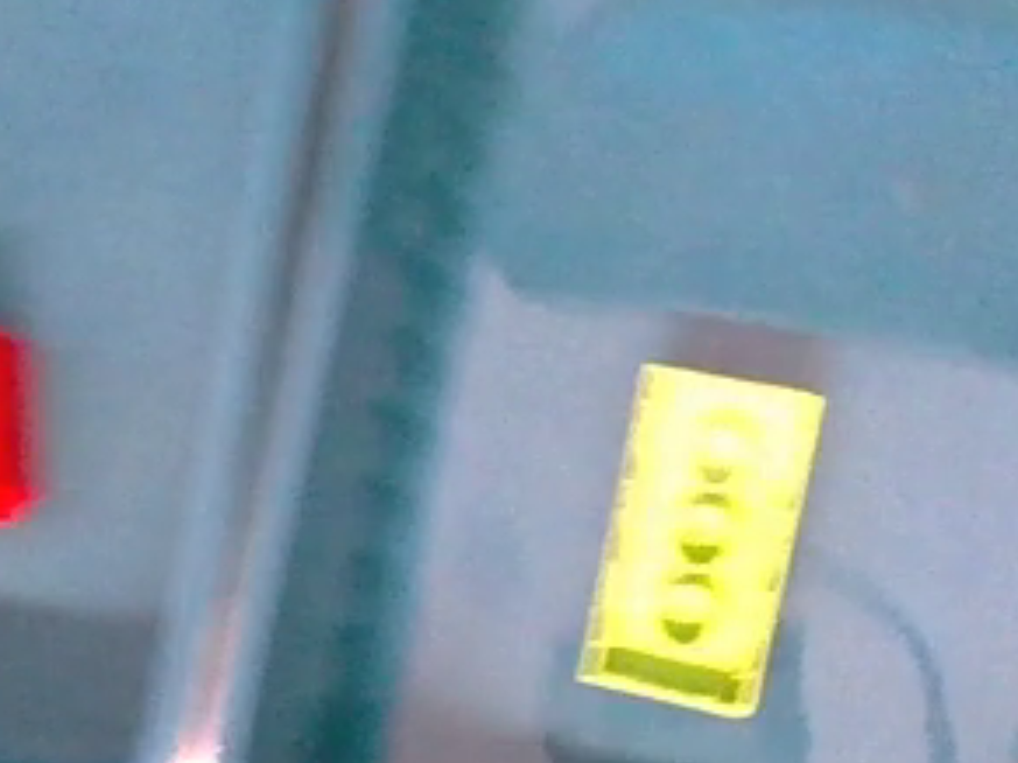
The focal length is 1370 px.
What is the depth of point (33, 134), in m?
0.327
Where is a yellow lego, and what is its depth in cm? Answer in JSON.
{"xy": [718, 460], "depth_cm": 27.2}
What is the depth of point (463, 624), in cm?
29.3
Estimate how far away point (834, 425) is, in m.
0.275
